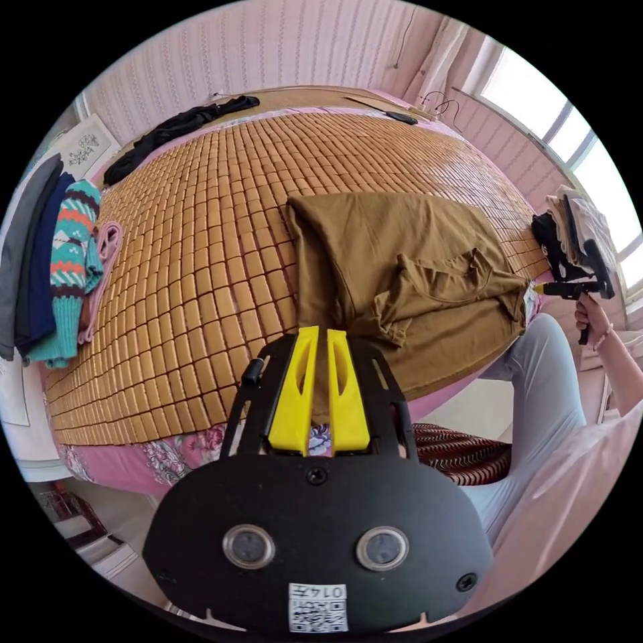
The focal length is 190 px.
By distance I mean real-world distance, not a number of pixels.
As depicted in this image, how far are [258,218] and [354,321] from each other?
22.9 cm

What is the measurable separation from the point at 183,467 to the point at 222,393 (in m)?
0.142

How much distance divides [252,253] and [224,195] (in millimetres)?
177

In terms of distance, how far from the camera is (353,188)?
0.318 meters

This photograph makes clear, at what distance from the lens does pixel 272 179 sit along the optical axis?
0.302 m

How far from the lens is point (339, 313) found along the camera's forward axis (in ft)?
0.740

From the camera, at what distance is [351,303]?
226 mm

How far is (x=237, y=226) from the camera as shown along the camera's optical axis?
10.38 inches

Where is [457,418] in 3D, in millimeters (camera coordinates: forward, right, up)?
(1062, 960, -650)

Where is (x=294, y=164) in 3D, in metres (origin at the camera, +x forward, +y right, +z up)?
(0.322, -0.067, 0.362)

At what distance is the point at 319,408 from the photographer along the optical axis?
0.680 feet

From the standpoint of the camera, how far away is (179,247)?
24.3cm

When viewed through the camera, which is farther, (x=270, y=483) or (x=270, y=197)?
(x=270, y=197)

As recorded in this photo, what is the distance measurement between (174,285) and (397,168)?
21.84 inches

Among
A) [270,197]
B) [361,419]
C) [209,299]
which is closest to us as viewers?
[361,419]

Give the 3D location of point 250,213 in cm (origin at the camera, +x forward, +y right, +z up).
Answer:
(27.2, -12.6, 19.3)

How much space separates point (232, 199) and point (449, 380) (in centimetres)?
48.8

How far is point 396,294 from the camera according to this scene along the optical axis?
0.784 feet

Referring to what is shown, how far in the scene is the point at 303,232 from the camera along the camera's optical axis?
254 mm

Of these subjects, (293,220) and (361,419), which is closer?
(361,419)

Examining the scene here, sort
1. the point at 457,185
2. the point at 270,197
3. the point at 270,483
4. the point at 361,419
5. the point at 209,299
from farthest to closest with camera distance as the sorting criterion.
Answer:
the point at 457,185 > the point at 270,197 > the point at 209,299 > the point at 361,419 > the point at 270,483

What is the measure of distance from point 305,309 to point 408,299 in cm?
14.2

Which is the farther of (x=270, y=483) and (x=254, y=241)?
(x=254, y=241)
